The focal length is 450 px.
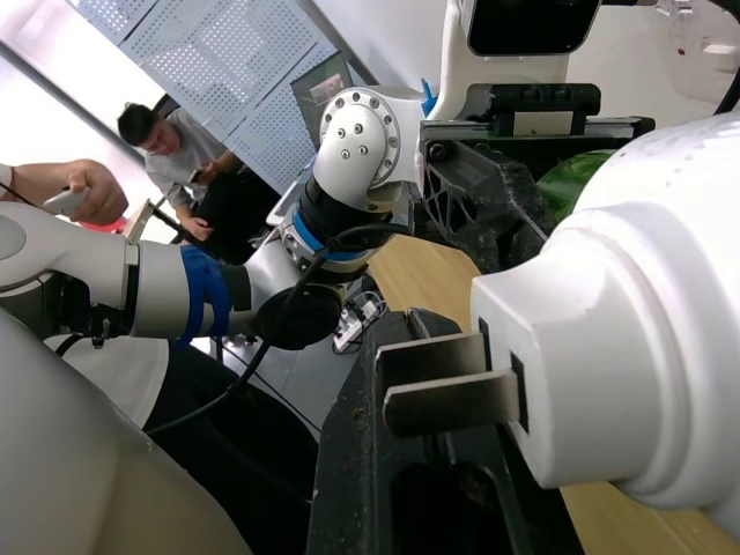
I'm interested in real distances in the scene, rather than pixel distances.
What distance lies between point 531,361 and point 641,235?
0.076ft

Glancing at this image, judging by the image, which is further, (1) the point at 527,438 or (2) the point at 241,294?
(2) the point at 241,294

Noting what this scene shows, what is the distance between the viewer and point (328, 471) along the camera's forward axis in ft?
0.213

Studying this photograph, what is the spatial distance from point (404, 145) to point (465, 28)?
0.100 metres

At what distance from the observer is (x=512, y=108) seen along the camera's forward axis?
0.141 m

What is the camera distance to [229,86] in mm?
1318

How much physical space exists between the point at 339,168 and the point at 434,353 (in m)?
0.208

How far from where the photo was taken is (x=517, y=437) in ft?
0.213

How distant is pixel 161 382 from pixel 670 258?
905 millimetres

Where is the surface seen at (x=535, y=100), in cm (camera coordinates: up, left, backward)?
(5.6, -5.1, -13.9)

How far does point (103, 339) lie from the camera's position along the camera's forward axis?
0.294 m

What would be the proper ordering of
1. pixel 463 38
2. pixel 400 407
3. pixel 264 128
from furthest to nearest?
pixel 264 128
pixel 463 38
pixel 400 407

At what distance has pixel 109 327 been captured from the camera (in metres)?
0.286

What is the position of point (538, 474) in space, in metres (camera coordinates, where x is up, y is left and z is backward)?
(-0.026, -0.022, -0.061)

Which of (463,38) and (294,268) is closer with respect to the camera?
(463,38)

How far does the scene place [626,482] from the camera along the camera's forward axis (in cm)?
6.4

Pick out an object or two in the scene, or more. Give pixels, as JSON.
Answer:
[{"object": "person", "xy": [174, 138]}]

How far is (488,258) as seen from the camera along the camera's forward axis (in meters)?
0.089
